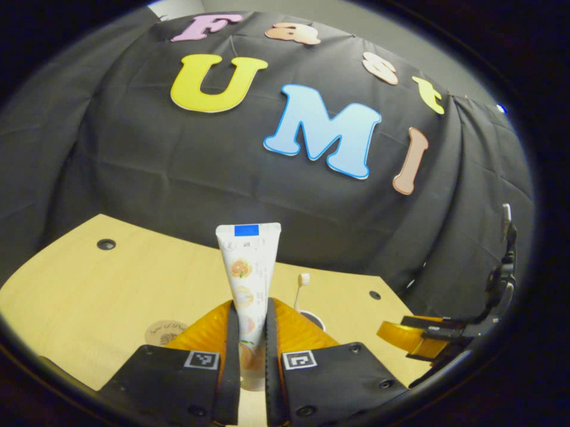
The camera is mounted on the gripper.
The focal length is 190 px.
Query: Distance of pixel column 121, row 122 from the lens, in inches? Just the number.
Result: 17.5
Query: How far is pixel column 393, row 280 from pixel column 268, row 163, in inches? Just the number.
Result: 40.8
Query: What is the distance between the camera and pixel column 268, row 163, in inches? Just the number.
Result: 25.5
